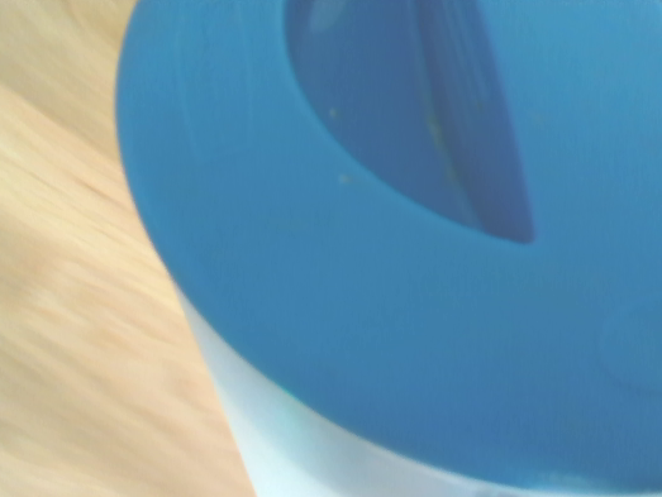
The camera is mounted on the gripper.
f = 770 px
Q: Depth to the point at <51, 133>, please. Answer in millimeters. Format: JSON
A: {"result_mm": 445}
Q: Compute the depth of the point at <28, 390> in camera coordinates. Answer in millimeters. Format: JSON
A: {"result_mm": 444}
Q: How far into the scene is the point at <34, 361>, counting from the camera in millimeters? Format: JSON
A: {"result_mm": 444}
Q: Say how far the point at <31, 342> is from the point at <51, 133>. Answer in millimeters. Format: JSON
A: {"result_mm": 119}
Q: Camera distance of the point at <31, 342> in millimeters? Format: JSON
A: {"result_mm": 444}
